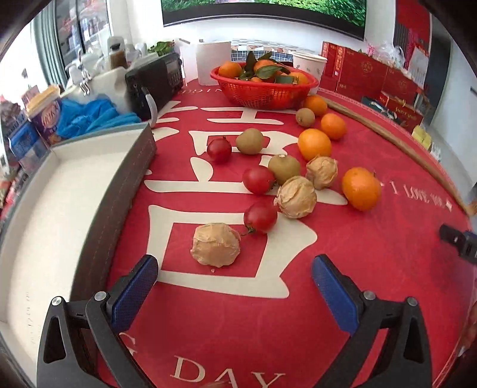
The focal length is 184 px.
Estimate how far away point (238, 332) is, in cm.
8.9
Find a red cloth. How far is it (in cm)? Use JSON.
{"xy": [343, 239], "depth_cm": 12.1}
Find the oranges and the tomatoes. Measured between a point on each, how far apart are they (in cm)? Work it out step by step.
Oranges: pixel (361, 188), depth ≈ 11.8 cm
Tomatoes: pixel (260, 217), depth ≈ 11.5 cm
Offset across the image ≈ 8.5 cm
Depth offset = 11.8 - 11.5 = 0.3 cm
Distance = sqrt(offset across the image^2 + depth offset^2) = sqrt(8.5^2 + 0.3^2) = 8.5 cm
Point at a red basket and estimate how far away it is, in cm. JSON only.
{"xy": [264, 88], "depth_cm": 19.3}
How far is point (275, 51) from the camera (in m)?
1.023
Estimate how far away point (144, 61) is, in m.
0.214
